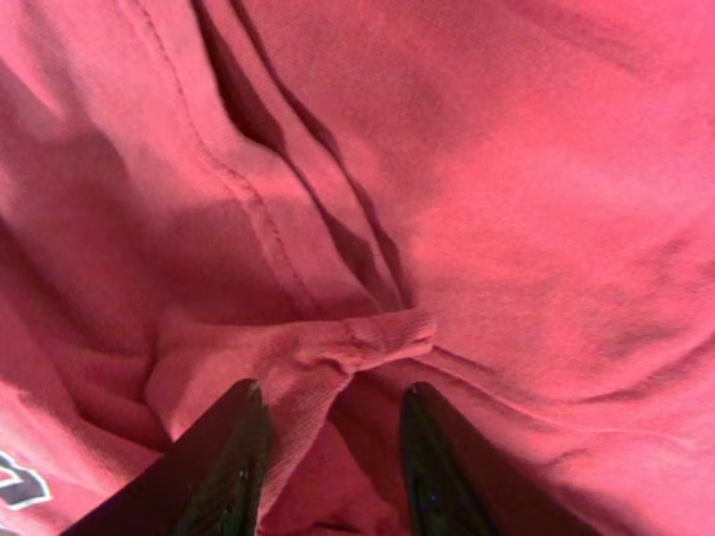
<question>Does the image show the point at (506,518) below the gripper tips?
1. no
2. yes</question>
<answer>2. yes</answer>
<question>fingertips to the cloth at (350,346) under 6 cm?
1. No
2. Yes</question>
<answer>2. Yes</answer>
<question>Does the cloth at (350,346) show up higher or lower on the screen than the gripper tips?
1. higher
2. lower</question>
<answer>1. higher</answer>
